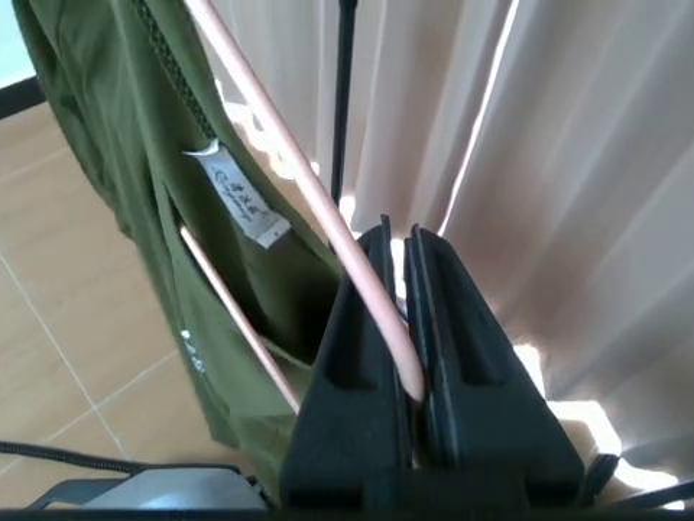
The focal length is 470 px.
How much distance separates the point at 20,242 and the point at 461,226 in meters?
1.182

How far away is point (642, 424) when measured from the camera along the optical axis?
2.976 ft

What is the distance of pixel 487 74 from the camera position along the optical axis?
0.651 metres

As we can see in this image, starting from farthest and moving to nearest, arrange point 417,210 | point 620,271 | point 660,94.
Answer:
point 417,210, point 620,271, point 660,94

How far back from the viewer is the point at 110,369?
1.110m

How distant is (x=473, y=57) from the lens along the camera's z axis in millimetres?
644

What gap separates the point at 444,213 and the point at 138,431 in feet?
2.656

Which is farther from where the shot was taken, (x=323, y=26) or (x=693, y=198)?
(x=323, y=26)

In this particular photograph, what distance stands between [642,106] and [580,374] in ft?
2.042

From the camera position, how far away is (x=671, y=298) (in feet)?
2.261

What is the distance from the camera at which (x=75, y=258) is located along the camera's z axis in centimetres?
127.0

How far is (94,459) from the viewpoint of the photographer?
3.306 ft

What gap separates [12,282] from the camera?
4.072ft

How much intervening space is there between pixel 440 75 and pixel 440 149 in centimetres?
14.6

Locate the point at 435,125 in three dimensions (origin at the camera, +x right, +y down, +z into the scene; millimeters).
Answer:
(150, -227, 779)

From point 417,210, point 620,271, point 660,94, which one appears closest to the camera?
point 660,94

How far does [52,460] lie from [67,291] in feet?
1.356

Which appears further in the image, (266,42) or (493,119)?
(266,42)

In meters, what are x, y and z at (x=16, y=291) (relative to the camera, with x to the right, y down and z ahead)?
(-0.847, 0.080, 1.225)

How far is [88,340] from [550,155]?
1.093 m

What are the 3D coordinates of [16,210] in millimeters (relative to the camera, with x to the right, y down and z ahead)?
(-941, -143, 1361)

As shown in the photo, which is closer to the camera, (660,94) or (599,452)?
(660,94)

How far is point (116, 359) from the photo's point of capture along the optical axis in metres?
1.122
